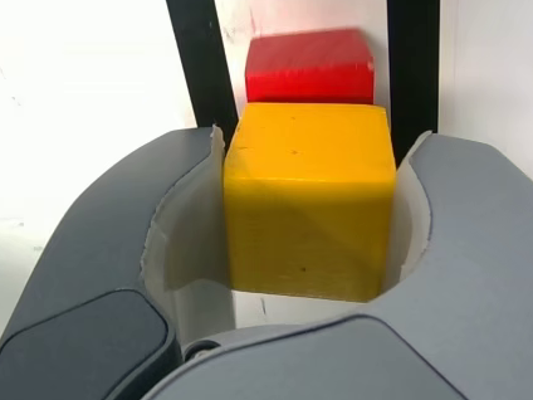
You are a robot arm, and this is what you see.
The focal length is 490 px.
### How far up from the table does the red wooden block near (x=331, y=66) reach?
about 41 mm

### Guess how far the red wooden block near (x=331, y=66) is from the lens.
about 150 mm

